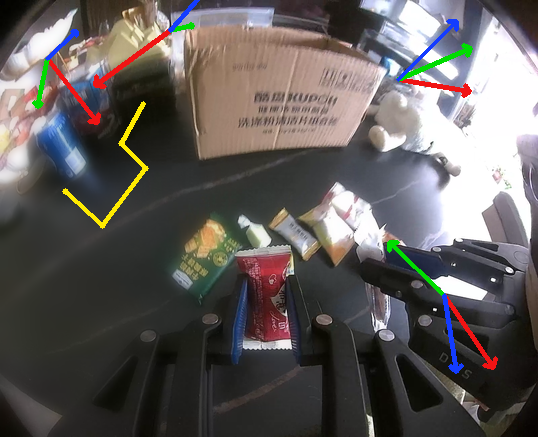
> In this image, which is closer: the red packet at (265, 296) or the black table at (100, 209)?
the red packet
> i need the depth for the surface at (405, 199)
28.6 cm
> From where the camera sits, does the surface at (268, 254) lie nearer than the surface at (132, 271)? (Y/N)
Y
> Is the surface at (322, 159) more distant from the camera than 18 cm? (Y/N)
Y
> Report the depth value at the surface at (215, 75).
15.0 cm
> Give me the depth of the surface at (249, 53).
13.6 cm
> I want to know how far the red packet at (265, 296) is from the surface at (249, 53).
19.9 cm
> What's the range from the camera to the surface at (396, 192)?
28.8 cm
